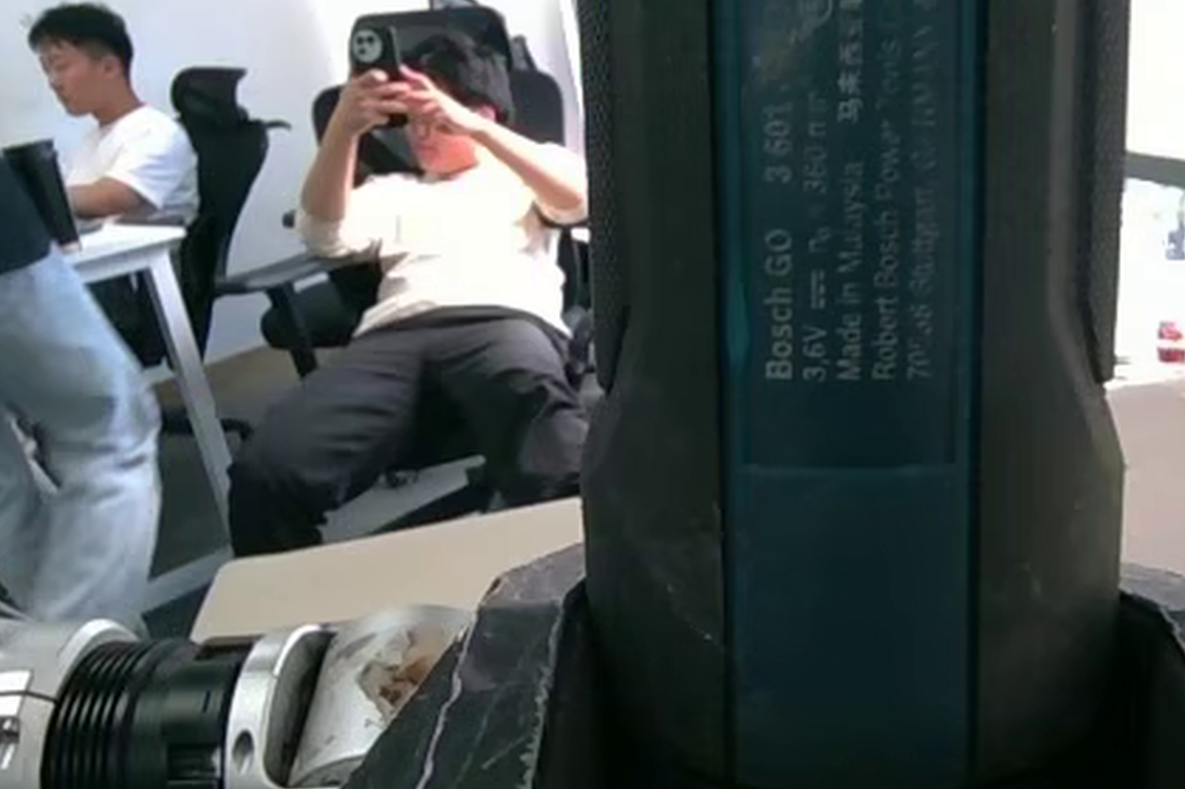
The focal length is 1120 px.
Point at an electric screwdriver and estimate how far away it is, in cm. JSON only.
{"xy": [855, 470], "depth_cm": 6.5}
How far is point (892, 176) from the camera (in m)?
0.062
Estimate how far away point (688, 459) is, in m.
0.067
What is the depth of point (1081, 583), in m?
0.071
